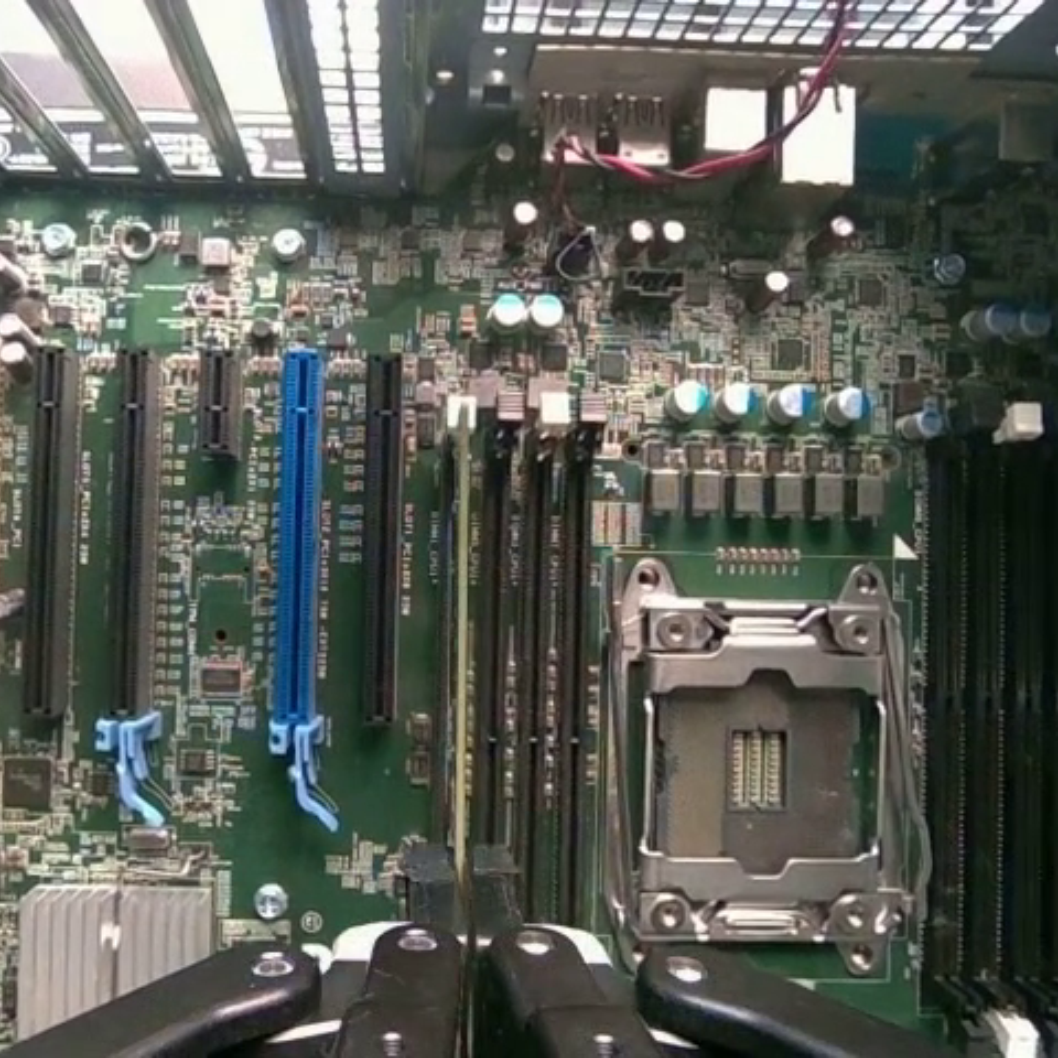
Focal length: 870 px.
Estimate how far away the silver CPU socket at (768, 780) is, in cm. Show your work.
True span ≈ 8.4 cm
Edges: (763, 601), (773, 941)
Span in the image = √((773 − 763)² + (941 − 601)²) = 340 px
Distance = focal length × true span ÷ span in the image = 870 × 8.4 ÷ 340 = 21.5 cm
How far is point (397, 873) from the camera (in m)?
0.219
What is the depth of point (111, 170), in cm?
21.2
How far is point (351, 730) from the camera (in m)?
0.218
